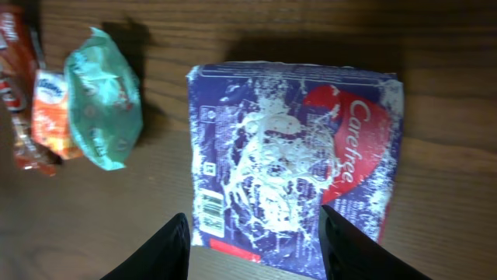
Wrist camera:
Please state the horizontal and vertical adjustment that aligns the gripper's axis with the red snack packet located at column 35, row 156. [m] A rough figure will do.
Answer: You'd move 0.23 m to the left and 0.06 m down.
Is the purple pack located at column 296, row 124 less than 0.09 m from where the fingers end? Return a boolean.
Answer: True
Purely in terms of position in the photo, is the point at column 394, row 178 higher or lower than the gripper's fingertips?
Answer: In the photo, the point at column 394, row 178 appears higher than the gripper's fingertips.
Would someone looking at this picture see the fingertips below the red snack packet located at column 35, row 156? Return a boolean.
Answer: True.
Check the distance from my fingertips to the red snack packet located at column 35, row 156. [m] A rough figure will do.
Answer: 0.29 m.
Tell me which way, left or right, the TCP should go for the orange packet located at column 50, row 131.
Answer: From what I can see, left.
